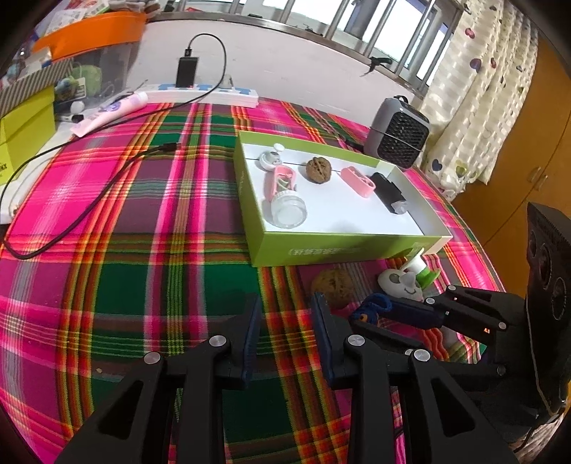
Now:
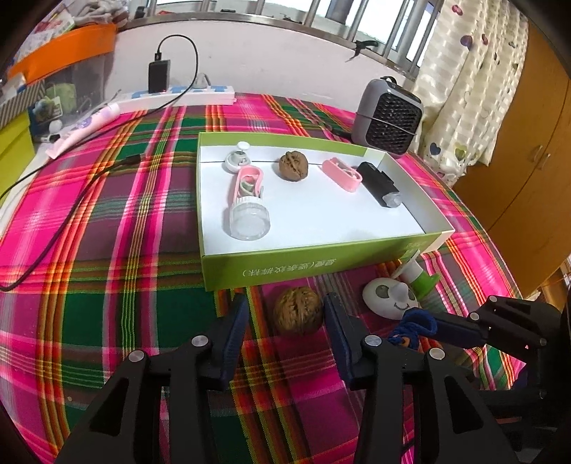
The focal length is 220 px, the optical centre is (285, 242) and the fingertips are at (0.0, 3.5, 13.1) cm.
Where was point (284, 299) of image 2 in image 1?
[323, 276]
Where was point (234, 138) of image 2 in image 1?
[269, 140]
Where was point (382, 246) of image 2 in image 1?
[393, 242]
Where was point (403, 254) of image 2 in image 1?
[409, 252]
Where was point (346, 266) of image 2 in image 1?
[366, 256]
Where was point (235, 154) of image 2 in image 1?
[270, 154]
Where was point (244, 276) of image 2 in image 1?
[290, 254]
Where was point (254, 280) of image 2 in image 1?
[297, 259]
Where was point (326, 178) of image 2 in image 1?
[344, 184]
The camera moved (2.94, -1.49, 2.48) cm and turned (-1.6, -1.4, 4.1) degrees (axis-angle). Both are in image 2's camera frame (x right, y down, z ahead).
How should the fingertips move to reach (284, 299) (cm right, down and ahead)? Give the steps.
In image 1: (323, 276)
Lens distortion: small
With the camera's turn undone = (323, 276) rotated by (1.6, 1.4, -4.1) degrees = (331, 267)
Shift in x = 331 − 284 = 47 px
Pixels from centre = 331 − 285 = 46 px
Depth = (focal length × move right − pixels from centre × move ahead) / shift = (220 × 2.94 − 46 × 2.48) / 47 = (646.8 − 114.08) / 47 = 532.72 / 47 = 11.3 cm
Right of the camera = (x − centre x) × depth / focal length = (284 − 285) × 11.3 / 220 = -0.1 cm
Down from the camera = (y − centre y) × depth / focal length = (299 − 242) × 11.3 / 220 = 2.9 cm
Offset = (right, down, depth) − fingertips = (-0.1, 2.9, 11.3) − (0.0, 3.5, 13.1) = (-0.1, -0.6, -1.8) cm
Between the fingers? yes
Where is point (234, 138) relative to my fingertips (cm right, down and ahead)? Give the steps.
In image 1: (269, 140)
Lens distortion: too large to triangulate
Depth ≈ 19.6 cm
Right of the camera ≈ -5.1 cm
Down from the camera ≈ -10.3 cm
Offset = (right, down, depth) − fingertips = (-5.1, -10.3, 19.6) − (0.0, 3.5, 13.1) = (-5.1, -13.8, 6.5) cm
Between the fingers? no
